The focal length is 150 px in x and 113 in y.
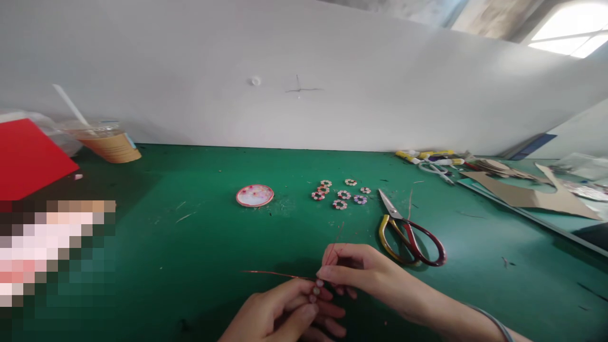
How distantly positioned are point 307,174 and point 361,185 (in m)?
0.148

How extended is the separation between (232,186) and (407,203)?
418 mm

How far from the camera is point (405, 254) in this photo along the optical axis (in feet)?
0.774

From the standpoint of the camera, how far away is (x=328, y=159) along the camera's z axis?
0.504 metres

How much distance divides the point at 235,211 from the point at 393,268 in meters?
0.260

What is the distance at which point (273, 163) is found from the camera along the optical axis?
442mm

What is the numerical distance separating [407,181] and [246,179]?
456 millimetres

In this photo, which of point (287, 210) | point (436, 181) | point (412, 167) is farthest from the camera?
point (412, 167)

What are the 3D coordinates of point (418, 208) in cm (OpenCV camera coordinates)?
(27.7, 11.6, 35.0)

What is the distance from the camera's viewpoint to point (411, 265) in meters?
0.225

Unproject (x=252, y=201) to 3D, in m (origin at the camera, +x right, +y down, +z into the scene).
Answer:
(-0.102, 0.082, 0.300)

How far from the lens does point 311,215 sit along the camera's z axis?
0.949ft

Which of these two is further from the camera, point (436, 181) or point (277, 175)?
point (436, 181)

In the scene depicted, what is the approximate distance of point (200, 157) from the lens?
0.441 metres

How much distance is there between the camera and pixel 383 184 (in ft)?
1.338

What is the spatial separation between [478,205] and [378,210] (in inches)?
11.67

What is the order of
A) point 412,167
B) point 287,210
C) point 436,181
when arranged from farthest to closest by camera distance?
point 412,167 → point 436,181 → point 287,210

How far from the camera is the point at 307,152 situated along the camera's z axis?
536 mm

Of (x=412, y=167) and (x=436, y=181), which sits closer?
(x=436, y=181)

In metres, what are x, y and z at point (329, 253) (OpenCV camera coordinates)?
(0.032, 0.131, 0.177)

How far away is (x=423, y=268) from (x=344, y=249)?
0.164m

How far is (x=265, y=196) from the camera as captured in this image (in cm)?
31.5

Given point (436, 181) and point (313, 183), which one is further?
point (436, 181)
